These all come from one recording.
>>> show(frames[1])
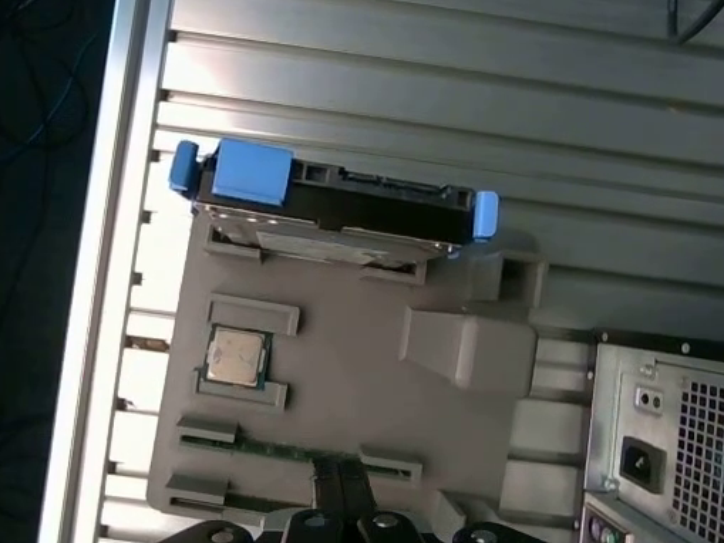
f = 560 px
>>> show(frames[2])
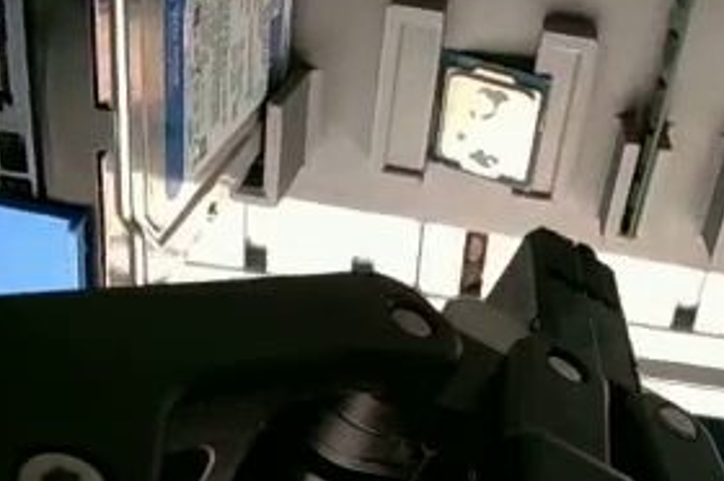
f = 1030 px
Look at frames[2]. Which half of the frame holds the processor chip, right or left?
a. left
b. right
b. right
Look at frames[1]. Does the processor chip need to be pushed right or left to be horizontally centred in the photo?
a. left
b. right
b. right
